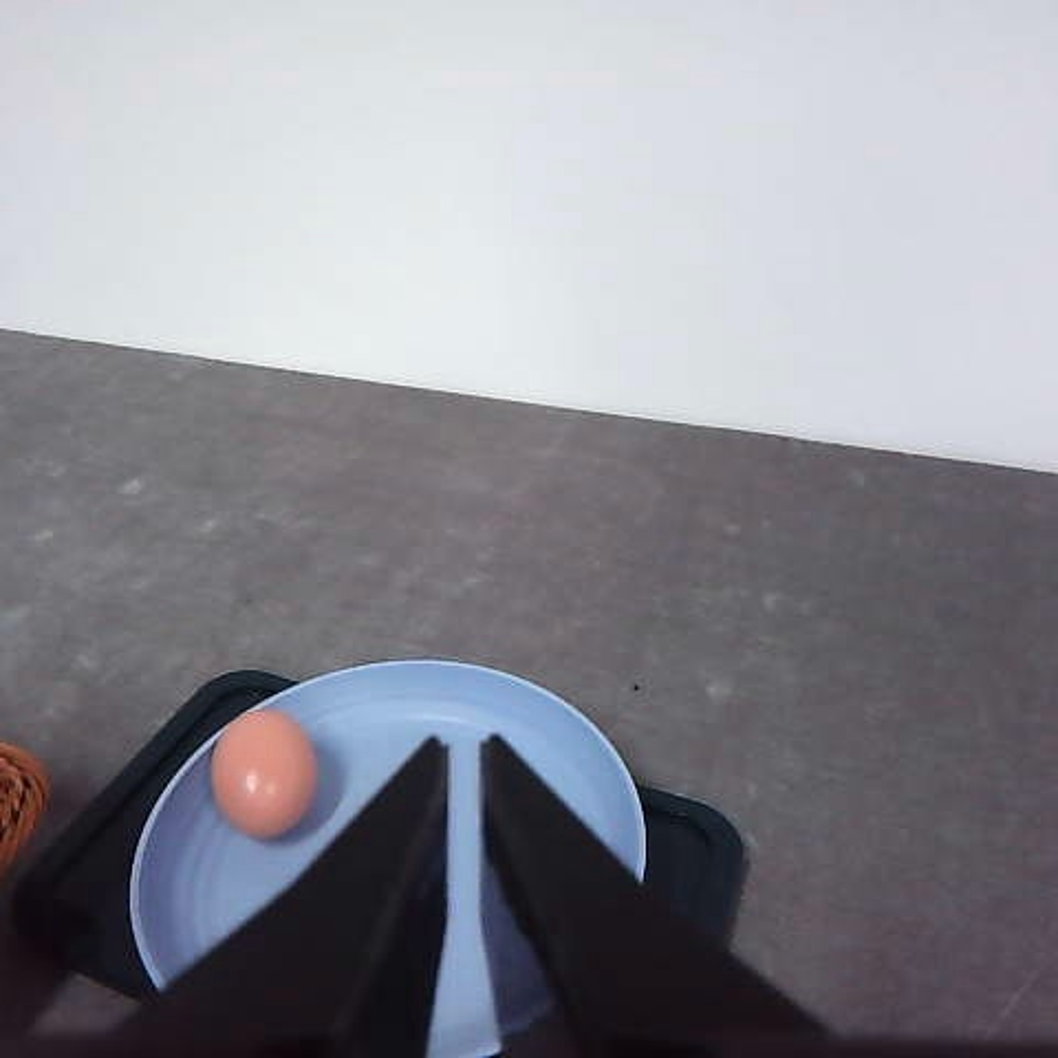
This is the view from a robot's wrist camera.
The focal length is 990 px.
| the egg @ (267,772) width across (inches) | 2 |
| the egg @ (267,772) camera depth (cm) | 41 |
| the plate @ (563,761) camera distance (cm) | 44 |
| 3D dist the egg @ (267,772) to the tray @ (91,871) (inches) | 3 |
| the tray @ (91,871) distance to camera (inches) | 16 |
